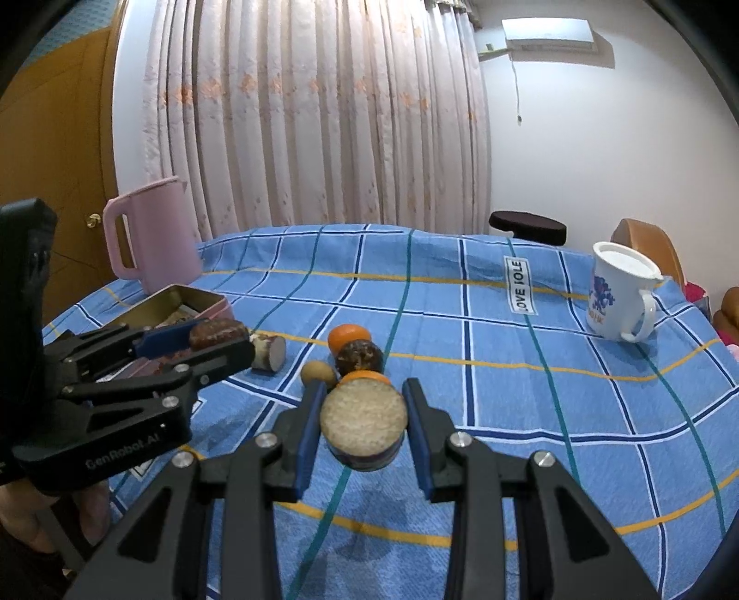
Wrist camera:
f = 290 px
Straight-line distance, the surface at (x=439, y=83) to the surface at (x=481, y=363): 2.14 m.
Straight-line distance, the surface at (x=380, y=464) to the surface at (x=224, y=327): 0.11 m.
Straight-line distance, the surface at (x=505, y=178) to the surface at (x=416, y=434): 2.69 m.
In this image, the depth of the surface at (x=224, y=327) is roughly 0.15 m.
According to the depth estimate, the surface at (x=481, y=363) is 0.24 m from the camera.
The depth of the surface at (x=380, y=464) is 0.10 m.
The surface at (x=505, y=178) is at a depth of 2.08 m.
